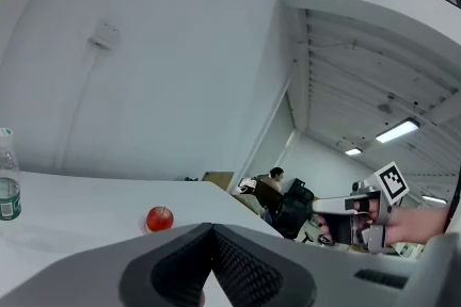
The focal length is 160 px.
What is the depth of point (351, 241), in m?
0.22
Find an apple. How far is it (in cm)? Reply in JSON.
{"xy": [160, 217], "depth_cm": 42.2}
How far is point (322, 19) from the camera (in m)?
1.21
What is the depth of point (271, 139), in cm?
332.7
